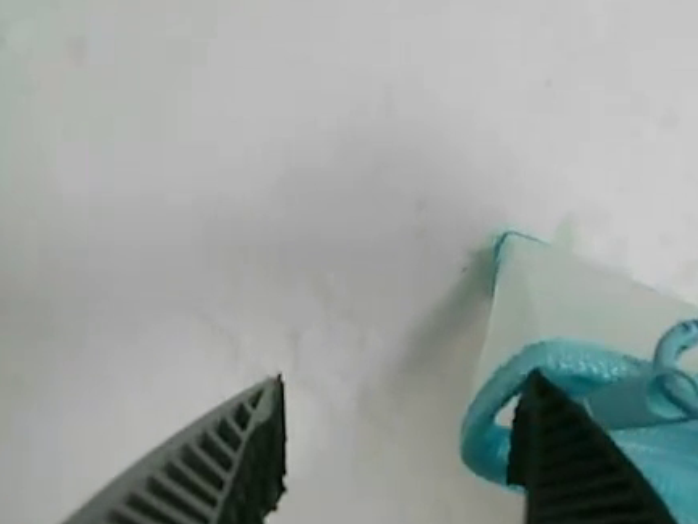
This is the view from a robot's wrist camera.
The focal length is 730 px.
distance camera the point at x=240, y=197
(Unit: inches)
Approx. 13.5 in
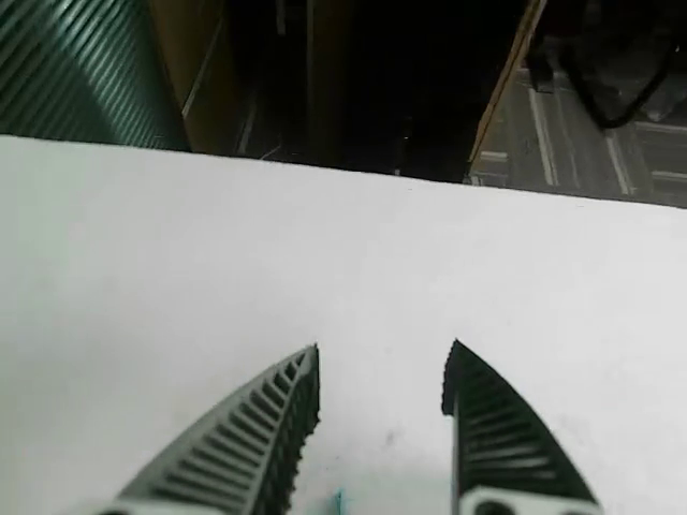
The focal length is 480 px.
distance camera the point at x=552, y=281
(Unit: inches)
Approx. 16.5 in
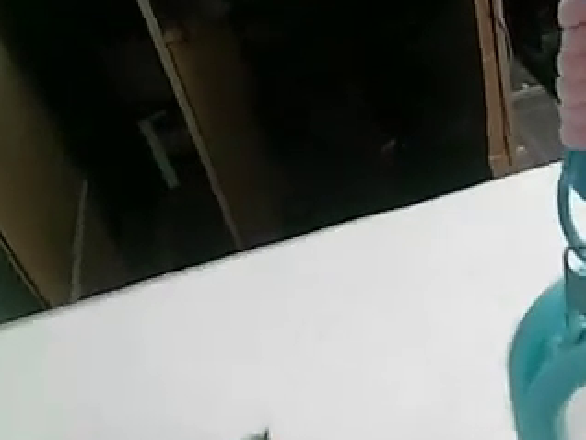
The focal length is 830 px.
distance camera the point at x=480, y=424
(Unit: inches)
Approx. 15.9 in
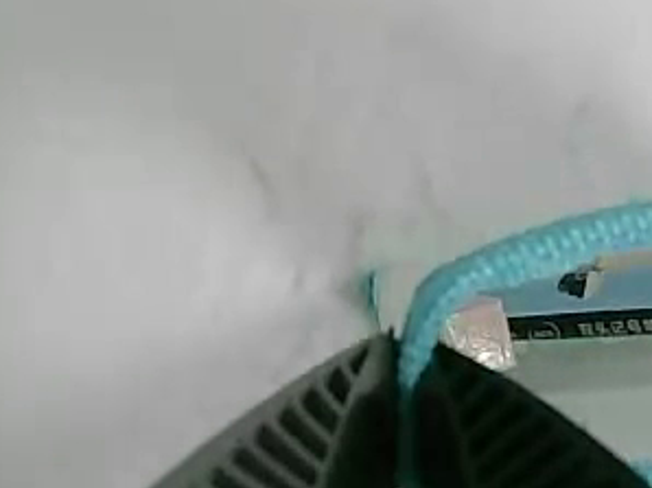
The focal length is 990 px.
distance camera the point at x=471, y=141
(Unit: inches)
Approx. 11.0 in
